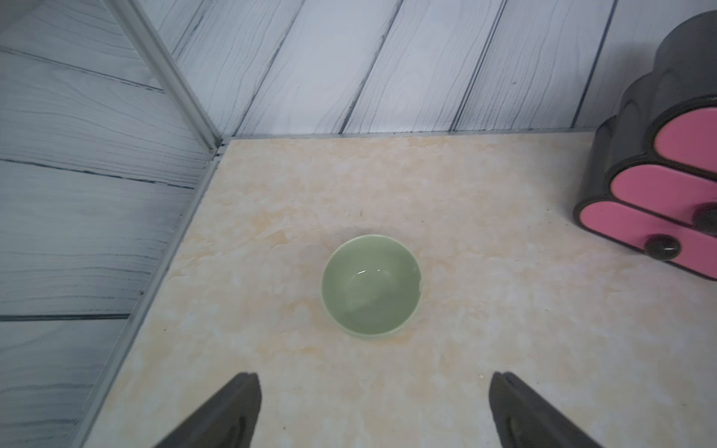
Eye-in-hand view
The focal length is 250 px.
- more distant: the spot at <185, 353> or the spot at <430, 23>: The spot at <430, 23>
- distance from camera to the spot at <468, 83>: 16.3 inches
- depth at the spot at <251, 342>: 11.9 inches
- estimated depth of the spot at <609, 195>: 11.6 inches
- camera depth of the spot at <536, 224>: 14.5 inches
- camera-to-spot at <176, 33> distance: 13.8 inches
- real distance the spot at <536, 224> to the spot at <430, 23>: 12.2 inches
